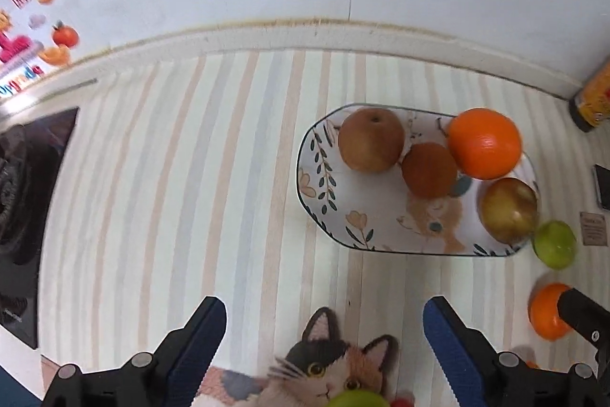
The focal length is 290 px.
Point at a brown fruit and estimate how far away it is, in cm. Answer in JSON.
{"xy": [372, 137], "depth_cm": 24.5}
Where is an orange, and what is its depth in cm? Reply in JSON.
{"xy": [483, 139], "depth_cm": 23.8}
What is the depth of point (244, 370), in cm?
25.7
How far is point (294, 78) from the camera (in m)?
0.34
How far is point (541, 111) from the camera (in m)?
0.34
